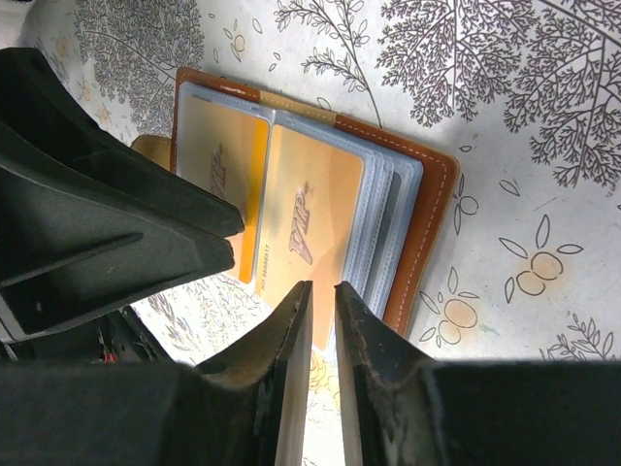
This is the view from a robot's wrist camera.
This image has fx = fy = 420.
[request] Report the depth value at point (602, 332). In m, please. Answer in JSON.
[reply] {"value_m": 0.124}
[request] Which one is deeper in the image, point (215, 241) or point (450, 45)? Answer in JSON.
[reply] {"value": "point (215, 241)"}
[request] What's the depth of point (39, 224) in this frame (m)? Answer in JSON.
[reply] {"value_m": 0.151}
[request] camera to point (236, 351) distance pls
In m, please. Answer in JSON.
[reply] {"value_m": 0.084}
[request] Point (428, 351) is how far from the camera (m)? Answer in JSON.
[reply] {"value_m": 0.168}
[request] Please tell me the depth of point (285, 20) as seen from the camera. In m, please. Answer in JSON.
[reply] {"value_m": 0.178}
